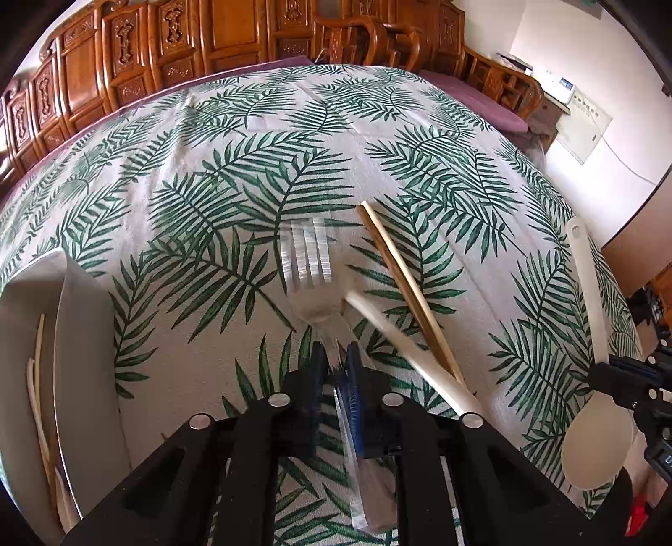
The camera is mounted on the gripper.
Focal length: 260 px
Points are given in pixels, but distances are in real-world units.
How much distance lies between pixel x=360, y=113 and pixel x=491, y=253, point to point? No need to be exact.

232 millimeters

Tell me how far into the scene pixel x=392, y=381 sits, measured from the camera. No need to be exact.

129 millimeters

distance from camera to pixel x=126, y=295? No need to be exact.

134 millimeters

